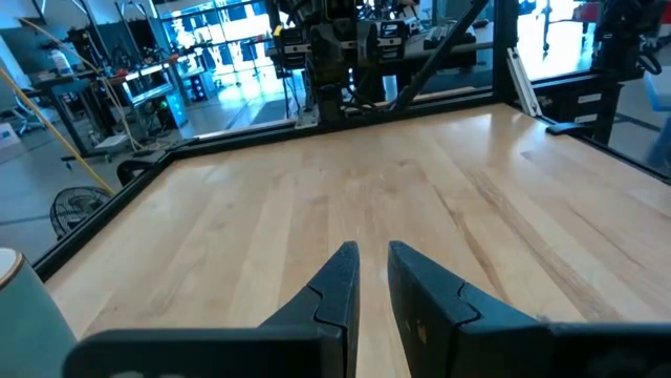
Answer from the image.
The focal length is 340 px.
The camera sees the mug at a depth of 219 mm.
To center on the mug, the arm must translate left.
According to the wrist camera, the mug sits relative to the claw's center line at 110 mm down.
